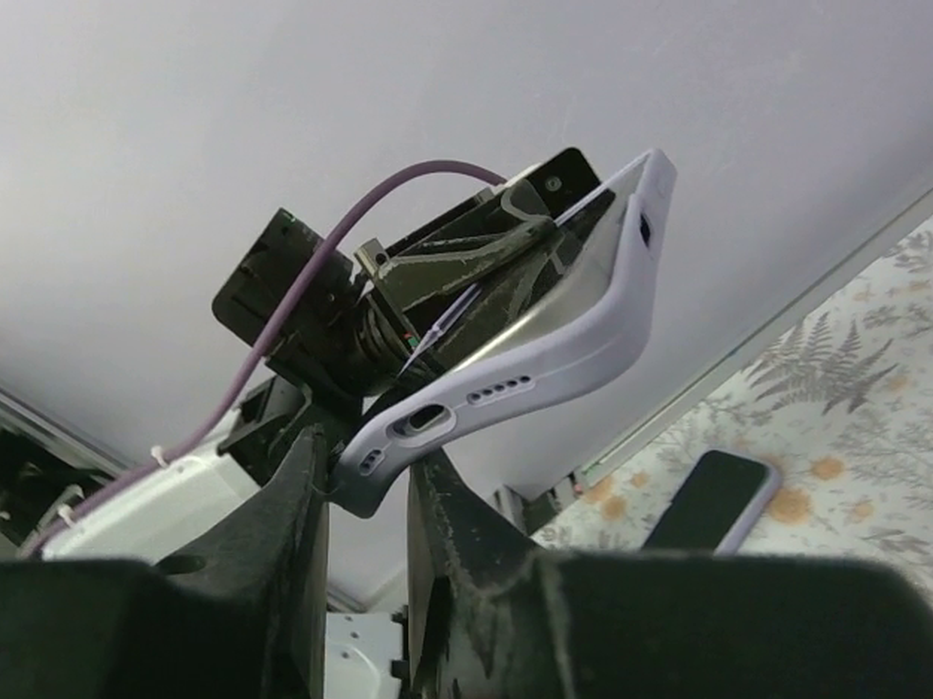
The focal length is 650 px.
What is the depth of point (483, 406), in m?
0.12
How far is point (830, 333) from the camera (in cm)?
55.0
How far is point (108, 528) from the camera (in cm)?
42.1
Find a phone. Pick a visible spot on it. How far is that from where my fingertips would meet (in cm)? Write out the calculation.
Where the fingertips would meet: pixel (369, 444), depth ≈ 14.9 cm
Phone: pixel (728, 488), depth ≈ 52.1 cm
Forward = object depth - fingertip depth = 52.1 - 14.9 = 37.2 cm
Right of the fingertips ≈ 29.0 cm
Down from the fingertips ≈ 8.2 cm
Total distance = √(forward² + right² + down²) = √(37.2² + 29.0² + 8.2²) = 47.9 cm
